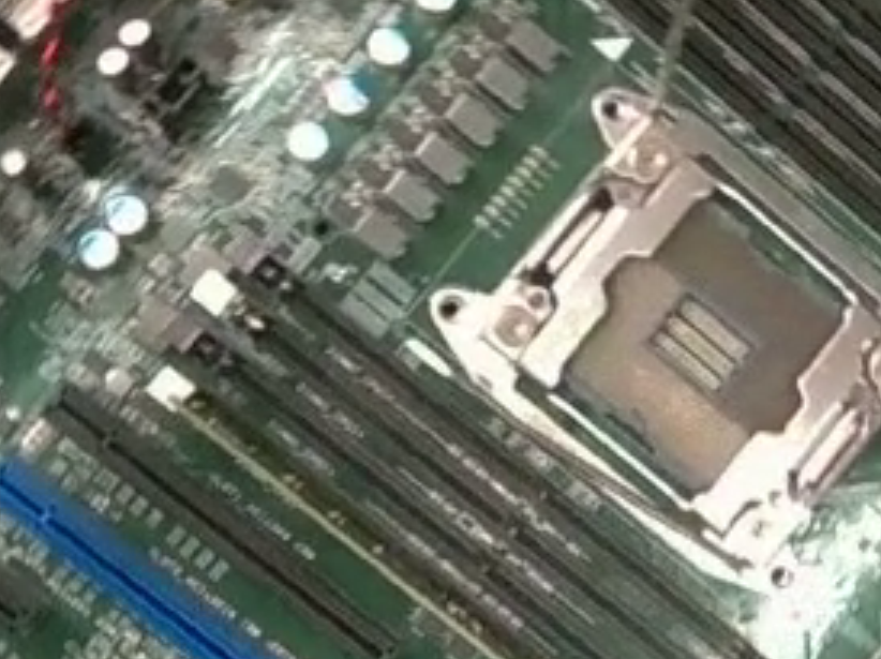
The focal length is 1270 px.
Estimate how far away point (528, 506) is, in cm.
27.7
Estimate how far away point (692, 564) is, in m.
0.280
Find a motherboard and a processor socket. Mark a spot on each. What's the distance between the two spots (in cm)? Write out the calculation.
Motherboard: at (400, 403), depth ~ 27.5 cm
Processor socket: at (692, 339), depth ~ 27.8 cm
Offset across the image ~ 6.5 cm
Depth offset = 27.8 - 27.5 = 0.3 cm
Straight-line distance = sqrt(offset across the image**2 + depth offset**2) = sqrt(6.5**2 + 0.3**2) = 6.5 cm
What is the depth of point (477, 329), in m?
0.274
